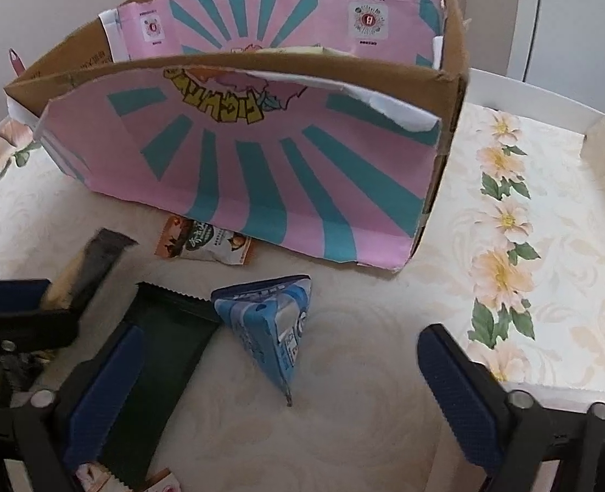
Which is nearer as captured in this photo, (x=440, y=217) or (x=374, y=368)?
(x=374, y=368)

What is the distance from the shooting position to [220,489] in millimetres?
105

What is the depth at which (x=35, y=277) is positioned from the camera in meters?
0.175

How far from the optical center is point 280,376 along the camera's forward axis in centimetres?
12.4

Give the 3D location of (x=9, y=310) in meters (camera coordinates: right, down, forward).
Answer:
(-0.146, 0.035, 0.119)

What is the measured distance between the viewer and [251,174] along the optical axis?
0.485 ft

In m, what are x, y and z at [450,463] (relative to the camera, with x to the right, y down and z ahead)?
(0.060, 0.086, 0.104)

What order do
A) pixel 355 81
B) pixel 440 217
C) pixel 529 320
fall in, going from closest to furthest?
pixel 355 81 → pixel 529 320 → pixel 440 217

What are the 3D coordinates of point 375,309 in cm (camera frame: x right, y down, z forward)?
(3.4, 2.9, 15.0)

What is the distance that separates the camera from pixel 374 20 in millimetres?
203

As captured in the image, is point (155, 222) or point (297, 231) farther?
point (155, 222)

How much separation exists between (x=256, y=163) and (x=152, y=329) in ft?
0.297

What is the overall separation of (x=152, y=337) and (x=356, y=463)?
105 mm

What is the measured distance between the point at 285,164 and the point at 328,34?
0.160 metres

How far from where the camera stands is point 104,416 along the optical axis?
7.1cm

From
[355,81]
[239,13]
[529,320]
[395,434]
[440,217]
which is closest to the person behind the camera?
[355,81]

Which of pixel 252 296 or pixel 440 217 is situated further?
pixel 440 217

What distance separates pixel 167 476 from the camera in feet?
0.350

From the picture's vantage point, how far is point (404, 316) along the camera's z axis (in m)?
0.146

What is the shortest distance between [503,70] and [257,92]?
26.4cm

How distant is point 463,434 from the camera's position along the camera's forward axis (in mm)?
73

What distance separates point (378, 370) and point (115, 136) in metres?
0.176

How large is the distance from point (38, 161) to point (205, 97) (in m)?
0.287
